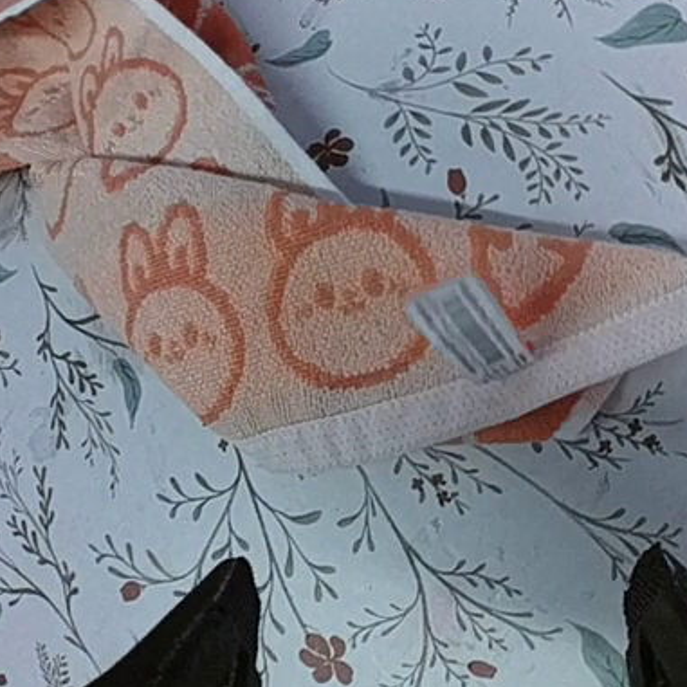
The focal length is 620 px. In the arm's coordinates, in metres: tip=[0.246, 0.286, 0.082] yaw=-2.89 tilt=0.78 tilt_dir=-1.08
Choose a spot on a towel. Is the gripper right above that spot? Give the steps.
Towel: at (262, 291)
Going straight down, the gripper lands at: (503, 537)
Error right in the image ≈ -0.063 m
Error up in the image ≈ 0.070 m
Image right, in the arm's axes = (cos(yaw), sin(yaw)) = (cos(-2.89), sin(-2.89)) = (-0.969, -0.249)
Image up, in the arm's axes = (-sin(yaw), cos(yaw)) = (0.249, -0.969)
Move = error right × image right + error up × image up = -0.063 × (-0.969, -0.249) + 0.070 × (0.249, -0.969) = (0.078, -0.052) m
Goal = tip + move = (0.246, 0.286) + (0.078, -0.052) = (0.324, 0.234) m
Length of the move = √(0.078² + (-0.052)²) = 0.094 m
Lined up (within 0.02 m)? 0.094 ≥ 0.02, so no
